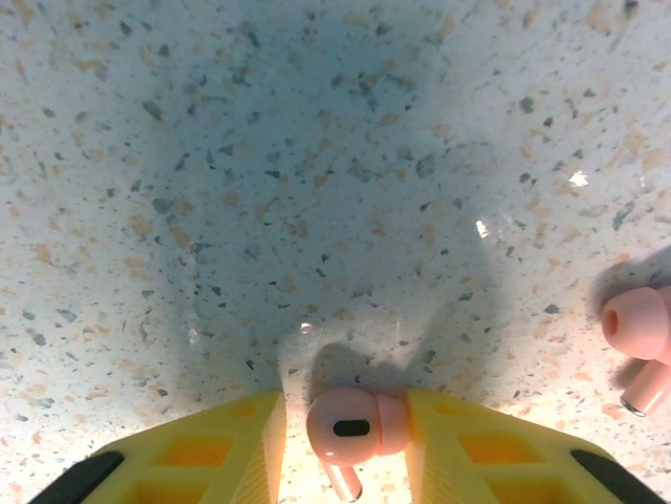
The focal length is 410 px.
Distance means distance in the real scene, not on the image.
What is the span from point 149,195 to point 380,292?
4.5 centimetres

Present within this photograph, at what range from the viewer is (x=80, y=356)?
0.283 feet

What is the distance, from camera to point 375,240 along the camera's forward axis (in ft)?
0.244

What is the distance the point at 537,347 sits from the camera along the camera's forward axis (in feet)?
0.280

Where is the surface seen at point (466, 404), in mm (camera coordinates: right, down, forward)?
(25, 29, 80)

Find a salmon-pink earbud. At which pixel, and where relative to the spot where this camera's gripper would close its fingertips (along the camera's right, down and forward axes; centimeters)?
(354, 425), offset (0.2, -0.1, -1.1)

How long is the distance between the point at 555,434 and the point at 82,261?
89 mm

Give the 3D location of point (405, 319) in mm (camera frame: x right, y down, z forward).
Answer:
(14, 13, 82)

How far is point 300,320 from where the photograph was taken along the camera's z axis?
0.082m

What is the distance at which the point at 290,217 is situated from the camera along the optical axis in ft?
0.237

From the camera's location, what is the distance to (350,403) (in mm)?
83

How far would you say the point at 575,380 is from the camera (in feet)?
0.293

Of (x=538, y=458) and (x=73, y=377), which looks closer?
(x=538, y=458)

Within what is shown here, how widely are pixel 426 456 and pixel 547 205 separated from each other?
0.049m

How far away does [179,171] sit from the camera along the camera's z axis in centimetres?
6.9

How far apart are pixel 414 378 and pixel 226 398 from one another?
4.2cm

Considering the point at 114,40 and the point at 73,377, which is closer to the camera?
the point at 114,40
